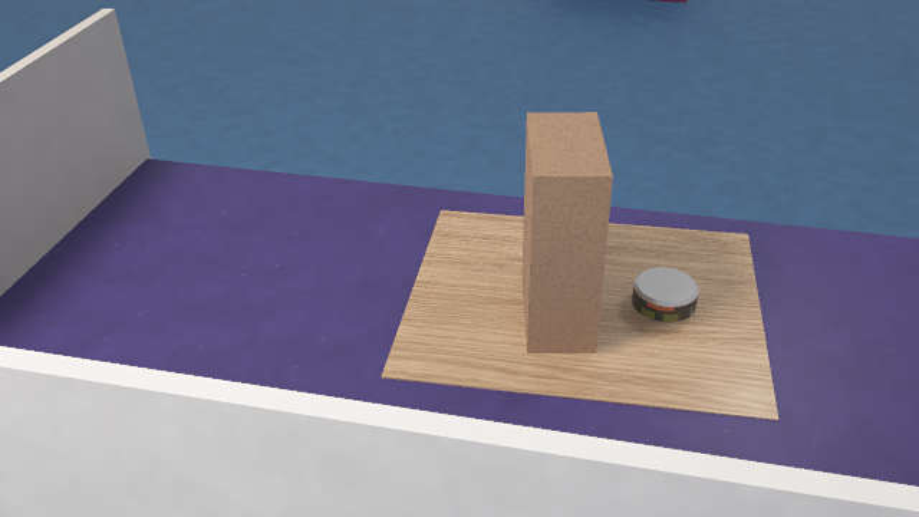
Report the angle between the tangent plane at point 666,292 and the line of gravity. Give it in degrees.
90 deg
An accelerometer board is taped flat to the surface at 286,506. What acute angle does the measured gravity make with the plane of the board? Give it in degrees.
0 deg
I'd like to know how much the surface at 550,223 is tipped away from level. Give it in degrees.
90 deg
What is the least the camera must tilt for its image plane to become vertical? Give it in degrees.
35 deg
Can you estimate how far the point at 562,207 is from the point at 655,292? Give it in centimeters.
24 cm
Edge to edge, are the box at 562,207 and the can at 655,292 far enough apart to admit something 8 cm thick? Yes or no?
no
